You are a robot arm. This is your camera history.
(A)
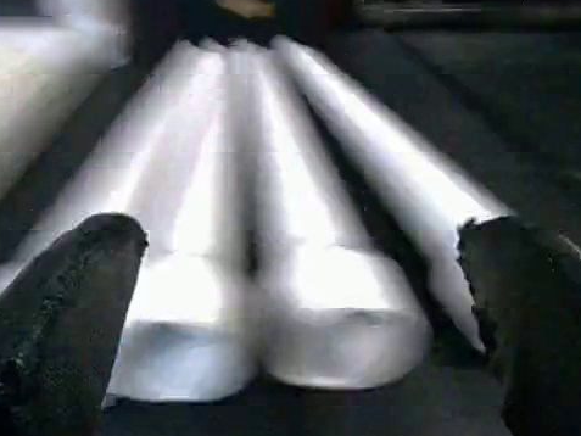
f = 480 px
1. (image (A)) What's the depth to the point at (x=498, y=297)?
0.088 m
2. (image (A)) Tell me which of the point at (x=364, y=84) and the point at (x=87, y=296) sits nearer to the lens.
the point at (x=87, y=296)
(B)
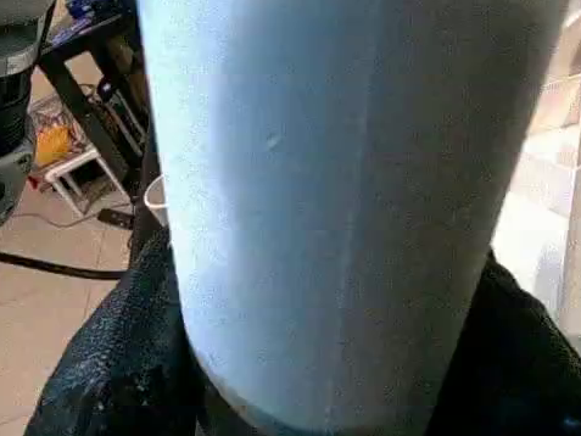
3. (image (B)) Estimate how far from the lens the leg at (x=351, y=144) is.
0.047 m
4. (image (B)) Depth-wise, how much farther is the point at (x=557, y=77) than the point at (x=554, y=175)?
0.086 m
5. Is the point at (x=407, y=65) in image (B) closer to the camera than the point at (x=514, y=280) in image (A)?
yes
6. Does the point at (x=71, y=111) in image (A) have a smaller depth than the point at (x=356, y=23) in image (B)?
no
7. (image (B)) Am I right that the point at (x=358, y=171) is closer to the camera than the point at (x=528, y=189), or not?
yes
